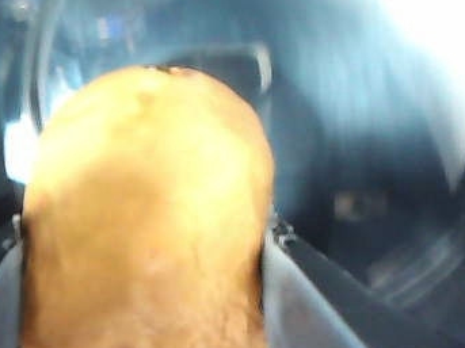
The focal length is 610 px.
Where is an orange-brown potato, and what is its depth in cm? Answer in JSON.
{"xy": [149, 192], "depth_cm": 11.0}
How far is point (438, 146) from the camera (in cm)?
17.9
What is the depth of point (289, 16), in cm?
18.1
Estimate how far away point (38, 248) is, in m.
0.116
